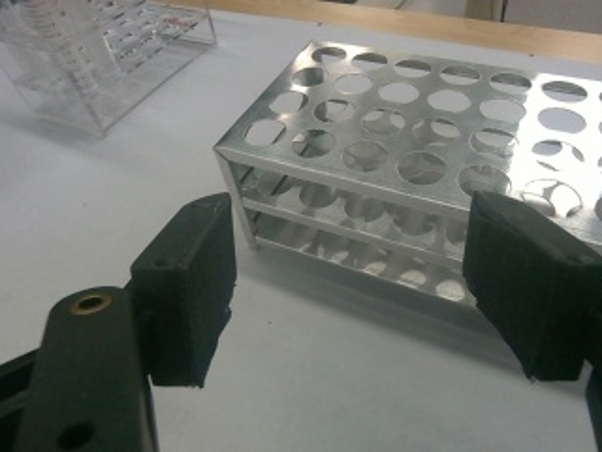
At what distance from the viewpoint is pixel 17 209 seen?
27.7 cm

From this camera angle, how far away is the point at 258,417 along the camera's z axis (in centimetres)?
17.3

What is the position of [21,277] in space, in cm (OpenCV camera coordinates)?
(-15.9, 2.9, 23.8)

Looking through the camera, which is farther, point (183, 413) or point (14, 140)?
point (14, 140)

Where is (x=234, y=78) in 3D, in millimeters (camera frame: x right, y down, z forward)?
(-58, -129, 358)

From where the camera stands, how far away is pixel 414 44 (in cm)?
36.4

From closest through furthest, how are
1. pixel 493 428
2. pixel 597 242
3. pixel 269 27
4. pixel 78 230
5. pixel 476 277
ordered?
pixel 476 277
pixel 597 242
pixel 493 428
pixel 78 230
pixel 269 27

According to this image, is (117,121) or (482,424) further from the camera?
(117,121)

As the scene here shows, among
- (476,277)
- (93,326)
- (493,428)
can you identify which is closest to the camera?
(93,326)

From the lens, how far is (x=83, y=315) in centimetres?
6.9

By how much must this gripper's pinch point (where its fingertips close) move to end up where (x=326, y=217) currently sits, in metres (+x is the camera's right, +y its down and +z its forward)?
(-0.003, -0.012, 0.071)

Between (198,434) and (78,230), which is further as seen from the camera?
(78,230)

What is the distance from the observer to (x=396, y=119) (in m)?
0.176

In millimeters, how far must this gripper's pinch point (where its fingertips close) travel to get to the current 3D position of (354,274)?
105

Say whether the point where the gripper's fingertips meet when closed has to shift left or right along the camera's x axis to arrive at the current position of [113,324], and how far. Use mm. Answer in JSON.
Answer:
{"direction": "left", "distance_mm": 44}

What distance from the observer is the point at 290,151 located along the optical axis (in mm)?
169

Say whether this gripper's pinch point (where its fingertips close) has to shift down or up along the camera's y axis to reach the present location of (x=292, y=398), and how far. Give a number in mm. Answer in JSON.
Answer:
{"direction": "down", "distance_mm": 66}

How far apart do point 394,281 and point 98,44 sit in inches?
10.64

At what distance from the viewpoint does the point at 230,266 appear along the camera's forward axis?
0.100 metres

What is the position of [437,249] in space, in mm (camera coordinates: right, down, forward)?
(55, 9, 162)

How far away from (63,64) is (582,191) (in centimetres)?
31.2

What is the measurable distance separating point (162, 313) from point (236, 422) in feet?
0.389

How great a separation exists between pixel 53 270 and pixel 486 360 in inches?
9.24

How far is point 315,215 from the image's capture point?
0.605 ft

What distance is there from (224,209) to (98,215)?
0.200m

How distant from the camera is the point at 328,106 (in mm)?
192

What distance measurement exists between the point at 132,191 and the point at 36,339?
4.18 inches
